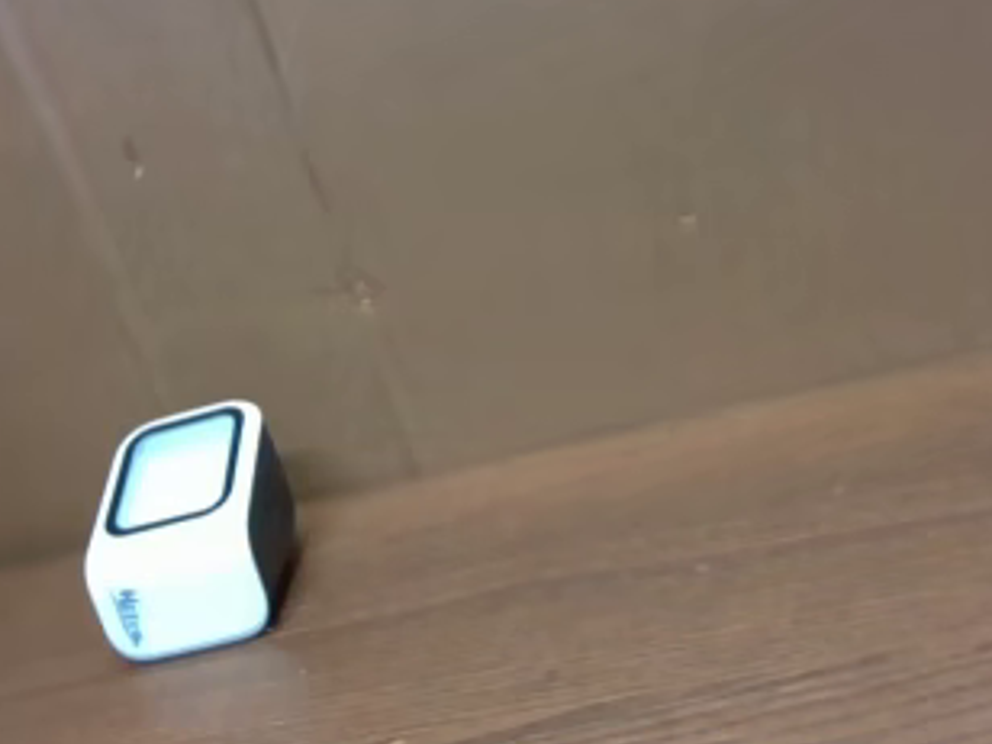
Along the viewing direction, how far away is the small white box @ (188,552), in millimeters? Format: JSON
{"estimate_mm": 521}

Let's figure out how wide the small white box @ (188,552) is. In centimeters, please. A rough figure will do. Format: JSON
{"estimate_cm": 11}

